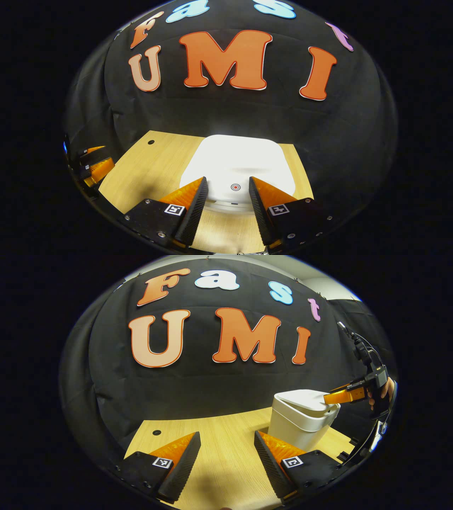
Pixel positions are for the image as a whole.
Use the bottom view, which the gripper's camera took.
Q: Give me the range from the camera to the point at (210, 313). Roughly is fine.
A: 0.40 meters.
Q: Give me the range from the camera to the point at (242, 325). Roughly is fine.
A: 0.47 meters.
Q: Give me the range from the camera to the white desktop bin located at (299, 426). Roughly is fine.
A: 0.25 meters.
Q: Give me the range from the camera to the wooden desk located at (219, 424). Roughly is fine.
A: 0.62 meters.
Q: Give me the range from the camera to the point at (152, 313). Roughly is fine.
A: 0.33 meters.
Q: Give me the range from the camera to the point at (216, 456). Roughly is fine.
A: 0.41 meters.
